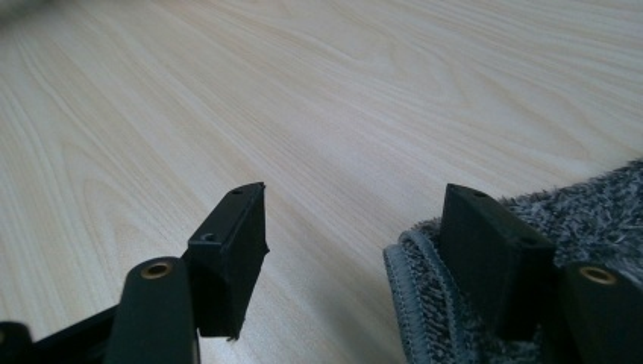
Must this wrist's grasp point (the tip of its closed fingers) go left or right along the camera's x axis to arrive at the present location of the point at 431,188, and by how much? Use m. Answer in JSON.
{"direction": "right", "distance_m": 0.040}

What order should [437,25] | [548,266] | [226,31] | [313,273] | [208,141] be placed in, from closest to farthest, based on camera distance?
[548,266] → [313,273] → [208,141] → [437,25] → [226,31]

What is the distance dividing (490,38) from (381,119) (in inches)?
3.39

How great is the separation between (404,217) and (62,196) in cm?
18.1

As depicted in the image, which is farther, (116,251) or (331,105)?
(331,105)

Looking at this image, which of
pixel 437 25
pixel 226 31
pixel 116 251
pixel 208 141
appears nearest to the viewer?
pixel 116 251

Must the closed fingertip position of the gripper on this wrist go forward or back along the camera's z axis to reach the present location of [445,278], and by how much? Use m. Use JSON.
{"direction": "back", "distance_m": 0.024}

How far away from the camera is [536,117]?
15.8cm

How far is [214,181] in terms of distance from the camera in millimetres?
168

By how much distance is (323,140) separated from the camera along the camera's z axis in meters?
0.17

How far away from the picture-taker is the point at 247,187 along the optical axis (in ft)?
0.32

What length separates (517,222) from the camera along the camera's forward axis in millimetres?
73

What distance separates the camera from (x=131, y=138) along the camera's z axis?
19.4cm

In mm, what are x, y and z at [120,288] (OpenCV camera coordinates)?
(-89, 47, 145)

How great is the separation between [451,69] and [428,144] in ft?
0.18

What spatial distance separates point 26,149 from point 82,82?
5.9cm

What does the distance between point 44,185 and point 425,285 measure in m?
0.21

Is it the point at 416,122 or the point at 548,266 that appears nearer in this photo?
the point at 548,266

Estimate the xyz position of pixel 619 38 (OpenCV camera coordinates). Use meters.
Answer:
(0.159, -0.076, 0.175)

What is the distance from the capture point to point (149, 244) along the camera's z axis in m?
0.15

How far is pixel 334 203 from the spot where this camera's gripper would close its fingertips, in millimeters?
38

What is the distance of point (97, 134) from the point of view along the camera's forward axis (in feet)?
0.66

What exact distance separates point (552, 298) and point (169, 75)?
235 millimetres

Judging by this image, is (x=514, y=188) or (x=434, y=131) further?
(x=434, y=131)

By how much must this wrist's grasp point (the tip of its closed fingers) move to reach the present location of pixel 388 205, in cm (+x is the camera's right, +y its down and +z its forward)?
(2.1, 0.4, 3.3)

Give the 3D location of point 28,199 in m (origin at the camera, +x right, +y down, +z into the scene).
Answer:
(-0.162, 0.010, 0.181)

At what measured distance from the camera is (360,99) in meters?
0.18
